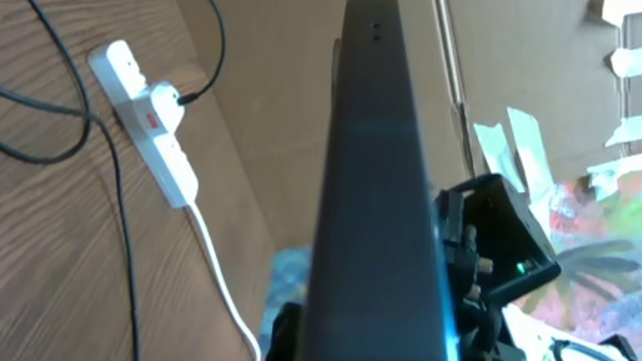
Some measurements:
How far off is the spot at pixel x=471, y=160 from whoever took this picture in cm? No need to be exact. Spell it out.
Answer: Ninety-five centimetres
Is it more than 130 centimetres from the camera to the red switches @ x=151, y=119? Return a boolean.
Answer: False
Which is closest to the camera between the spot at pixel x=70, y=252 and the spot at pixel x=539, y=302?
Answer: The spot at pixel x=70, y=252
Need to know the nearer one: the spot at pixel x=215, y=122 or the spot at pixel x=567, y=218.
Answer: The spot at pixel x=215, y=122
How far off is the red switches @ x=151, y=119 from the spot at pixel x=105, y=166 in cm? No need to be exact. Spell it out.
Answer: Seven centimetres
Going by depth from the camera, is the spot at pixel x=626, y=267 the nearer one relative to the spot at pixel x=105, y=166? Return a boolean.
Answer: False
